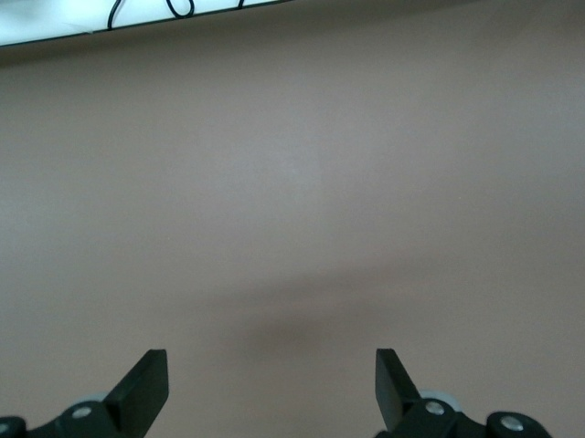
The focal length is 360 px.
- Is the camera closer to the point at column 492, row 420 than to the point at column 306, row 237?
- Yep
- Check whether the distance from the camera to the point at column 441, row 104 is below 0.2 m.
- Nope
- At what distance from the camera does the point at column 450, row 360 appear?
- The camera sees the point at column 450, row 360 at a depth of 0.582 m.
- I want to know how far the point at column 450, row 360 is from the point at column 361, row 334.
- Measured point to point, the point at column 450, row 360 and the point at column 361, row 334 are 0.153 m apart.
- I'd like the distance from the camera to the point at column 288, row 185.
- The depth of the point at column 288, row 185 is 0.580 m.
